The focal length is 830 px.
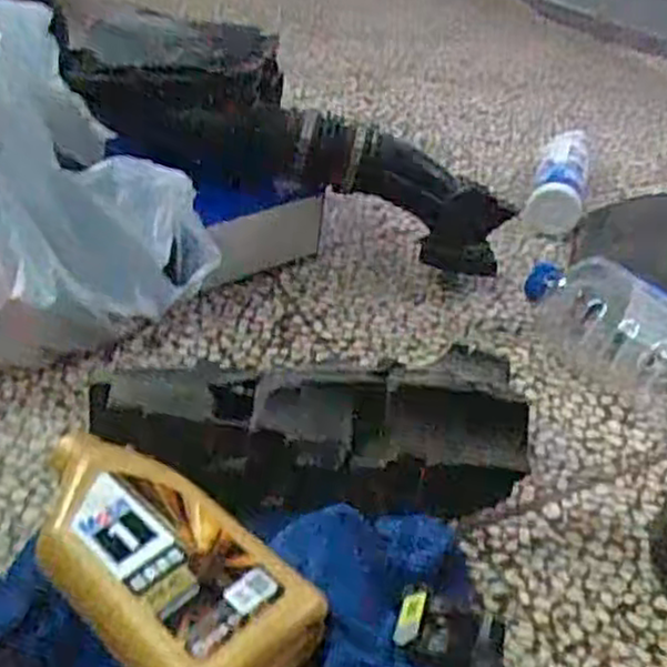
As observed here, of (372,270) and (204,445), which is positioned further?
(372,270)

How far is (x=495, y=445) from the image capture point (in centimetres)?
62.1

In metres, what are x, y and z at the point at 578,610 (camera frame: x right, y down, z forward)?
(0.172, 0.195, 0.598)

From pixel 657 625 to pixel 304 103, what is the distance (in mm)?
869

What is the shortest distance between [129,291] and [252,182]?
0.20 meters

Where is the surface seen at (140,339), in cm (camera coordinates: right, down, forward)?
(-17.9, 0.5, 75.7)

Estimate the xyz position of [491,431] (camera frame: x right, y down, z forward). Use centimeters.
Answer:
(11.7, 7.2, 62.3)

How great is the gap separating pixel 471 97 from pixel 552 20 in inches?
20.00

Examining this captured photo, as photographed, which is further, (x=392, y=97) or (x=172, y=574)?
(x=392, y=97)

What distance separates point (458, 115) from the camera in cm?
124.7

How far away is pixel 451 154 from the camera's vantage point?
1.16 metres

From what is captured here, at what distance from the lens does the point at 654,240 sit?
0.96 metres

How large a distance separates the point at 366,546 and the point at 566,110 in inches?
39.55

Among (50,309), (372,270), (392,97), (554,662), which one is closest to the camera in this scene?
(554,662)

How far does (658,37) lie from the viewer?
170.4 cm

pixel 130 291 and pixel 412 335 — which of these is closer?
pixel 130 291

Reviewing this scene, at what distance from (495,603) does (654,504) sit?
0.592ft

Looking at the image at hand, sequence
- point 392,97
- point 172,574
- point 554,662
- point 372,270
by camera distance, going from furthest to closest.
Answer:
point 392,97 > point 372,270 > point 554,662 > point 172,574

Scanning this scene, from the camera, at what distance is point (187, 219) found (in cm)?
75.4

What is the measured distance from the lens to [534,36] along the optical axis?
1.70 metres

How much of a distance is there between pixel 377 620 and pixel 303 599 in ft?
0.20

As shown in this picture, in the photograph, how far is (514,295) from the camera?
0.88 m

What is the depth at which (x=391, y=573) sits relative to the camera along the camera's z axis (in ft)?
1.85
